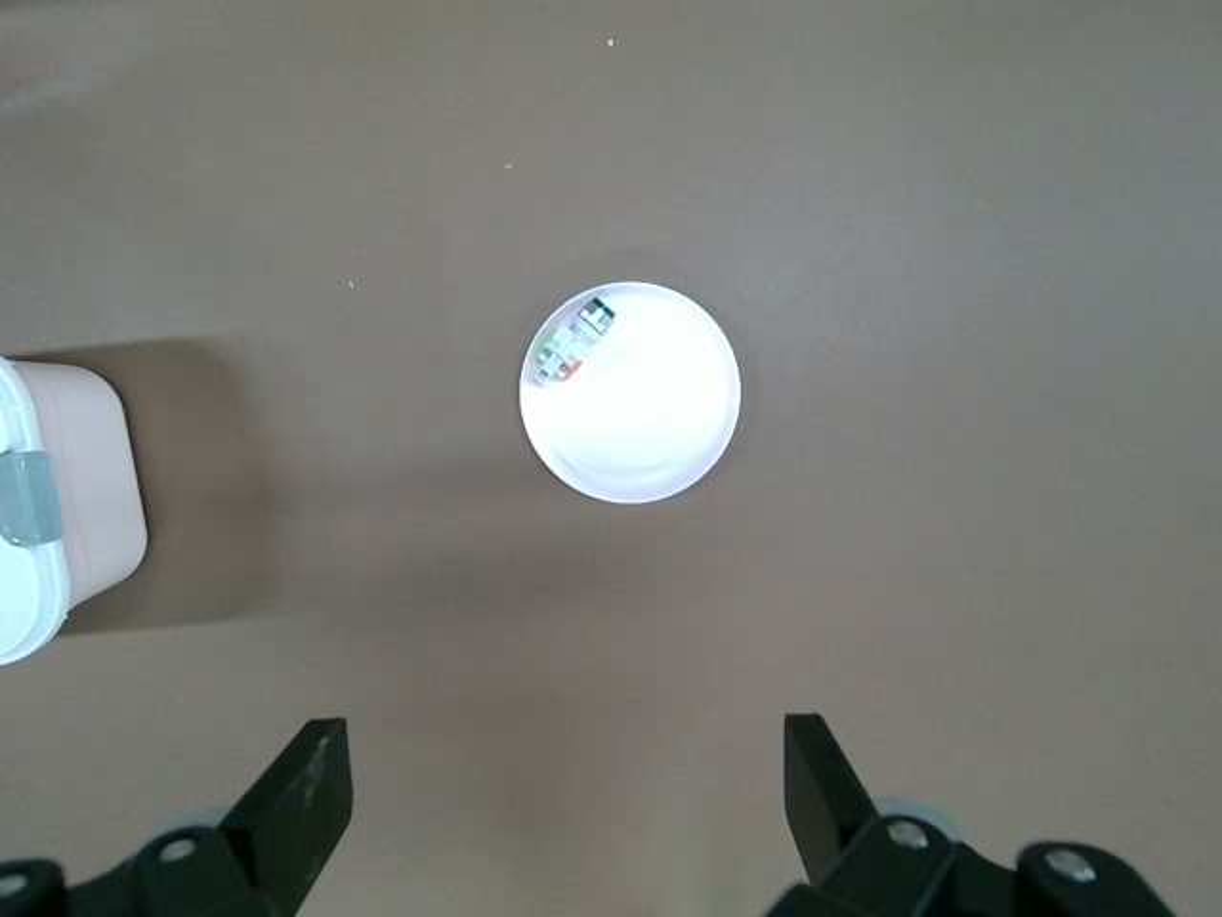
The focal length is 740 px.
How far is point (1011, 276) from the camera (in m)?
0.61
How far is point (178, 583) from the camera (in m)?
0.68
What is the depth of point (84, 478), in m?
0.57
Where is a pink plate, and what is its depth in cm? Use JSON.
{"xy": [650, 459], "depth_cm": 63.6}
